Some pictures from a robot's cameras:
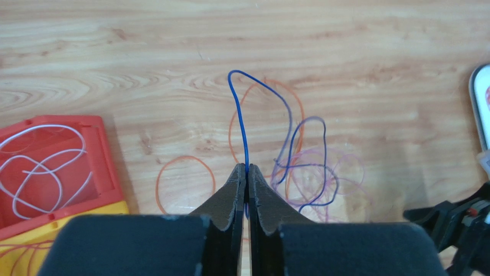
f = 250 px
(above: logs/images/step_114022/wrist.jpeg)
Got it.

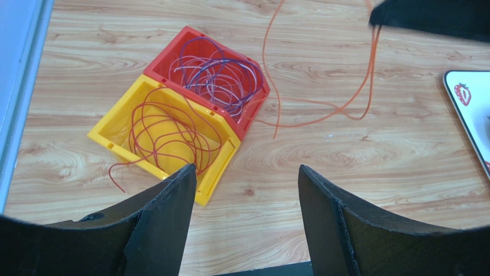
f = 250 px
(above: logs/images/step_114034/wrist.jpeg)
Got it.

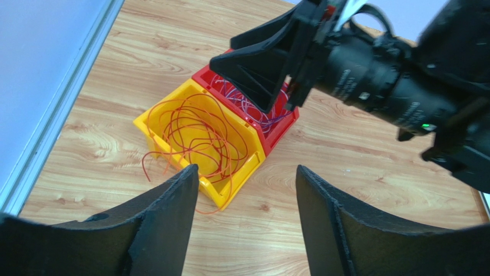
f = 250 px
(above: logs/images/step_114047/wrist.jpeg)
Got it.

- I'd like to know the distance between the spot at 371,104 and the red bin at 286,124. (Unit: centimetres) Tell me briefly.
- Straight line: 27.4 cm.
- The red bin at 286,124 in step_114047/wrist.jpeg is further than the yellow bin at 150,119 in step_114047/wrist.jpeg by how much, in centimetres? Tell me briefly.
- The red bin at 286,124 in step_114047/wrist.jpeg is farther by 10.9 cm.
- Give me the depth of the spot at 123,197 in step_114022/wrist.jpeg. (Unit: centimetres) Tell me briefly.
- The depth is 33.2 cm.
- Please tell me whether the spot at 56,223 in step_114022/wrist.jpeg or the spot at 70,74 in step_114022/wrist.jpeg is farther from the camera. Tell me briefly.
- It would be the spot at 70,74 in step_114022/wrist.jpeg.
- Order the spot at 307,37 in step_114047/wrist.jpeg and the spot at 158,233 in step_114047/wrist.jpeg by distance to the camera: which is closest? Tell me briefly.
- the spot at 158,233 in step_114047/wrist.jpeg
